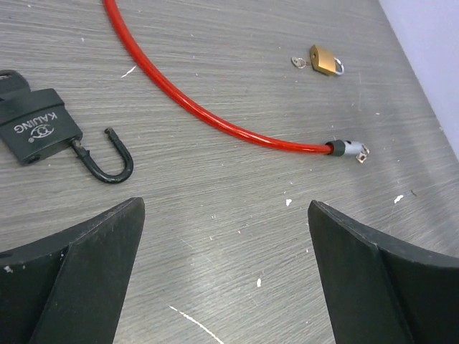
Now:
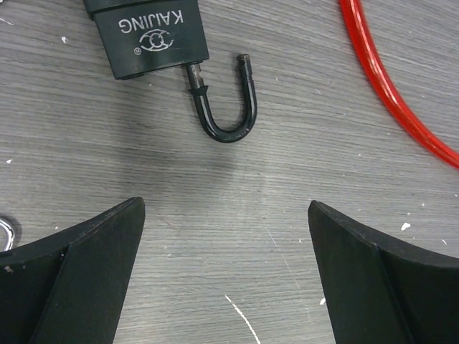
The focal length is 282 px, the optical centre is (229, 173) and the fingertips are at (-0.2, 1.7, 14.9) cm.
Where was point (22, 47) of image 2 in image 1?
out of view
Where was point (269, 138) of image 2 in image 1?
[150, 173]
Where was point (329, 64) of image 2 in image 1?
[171, 119]
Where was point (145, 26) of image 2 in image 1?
[32, 125]
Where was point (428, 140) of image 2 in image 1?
[267, 141]
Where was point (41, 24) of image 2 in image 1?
out of view
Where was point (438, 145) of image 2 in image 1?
[277, 142]
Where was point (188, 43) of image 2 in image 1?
[64, 127]
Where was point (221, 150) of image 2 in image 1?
[118, 191]
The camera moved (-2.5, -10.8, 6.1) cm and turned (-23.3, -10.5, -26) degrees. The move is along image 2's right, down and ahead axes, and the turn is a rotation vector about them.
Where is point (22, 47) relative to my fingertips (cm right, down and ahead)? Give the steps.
In image 1: out of view, so can't triangulate
Depth ≈ 14.4 cm
Right of the camera = (x - centre x) * depth / focal length = (22 - 229) * 14.4 / 282 = -10.6 cm
Down from the camera = (y - centre y) * depth / focal length = (47 - 173) * 14.4 / 282 = -6.4 cm
Offset = (right, down, depth) - fingertips = (-10.6, -6.4, 14.4) - (-0.2, 1.7, 14.9) = (-10.4, -8.1, -0.5) cm
Is that point where the fingertips would close? no
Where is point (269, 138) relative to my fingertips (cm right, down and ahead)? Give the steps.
In image 1: (150, 173)
Lens distortion: small
Corrected for the turn = (150, 173) rotated by (23.3, 10.5, 26) degrees = (233, 30)
Disparity in y = 30 - 138 = -108 px
Pixels from centre = 30 - 173 = -143 px
Depth = (focal length * move down - pixels from centre * move ahead) / disparity = (282 * (-10.8) - (-143) * 6.1) / (-108) = (-3045.6 - (-872.3)) / (-108) = -2173.3 / (-108) = 20.1 cm
Right of the camera = (x - centre x) * depth / focal length = (269 - 229) * 20.1 / 282 = 2.9 cm
Down from the camera = (y - centre y) * depth / focal length = (138 - 173) * 20.1 / 282 = -2.5 cm
Offset = (right, down, depth) - fingertips = (2.9, -2.5, 20.1) - (-0.2, 1.7, 14.9) = (3.1, -4.2, 5.2) cm
Is that point where the fingertips would close? no
